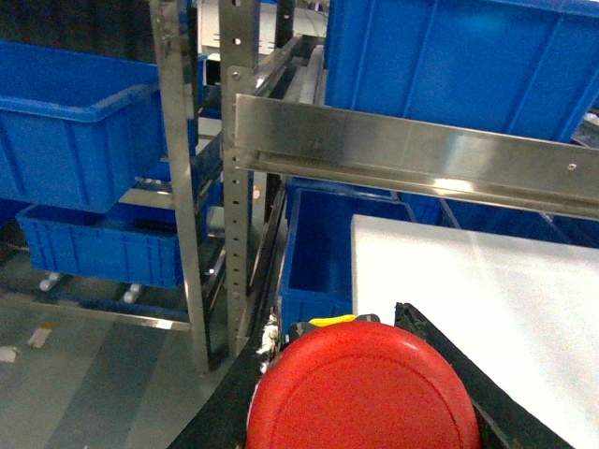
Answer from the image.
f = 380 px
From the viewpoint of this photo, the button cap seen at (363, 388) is 6.4 centimetres away.
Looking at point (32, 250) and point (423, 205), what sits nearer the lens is point (32, 250).
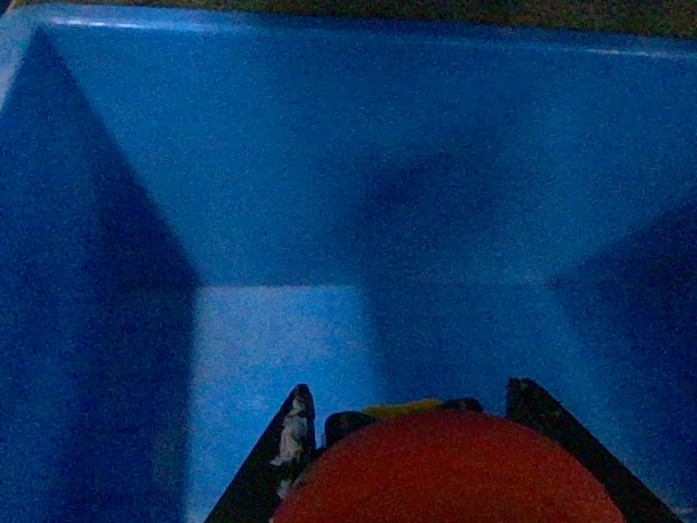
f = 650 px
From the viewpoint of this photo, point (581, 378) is 37.3 centimetres away.
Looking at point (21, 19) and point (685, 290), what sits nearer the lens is point (21, 19).
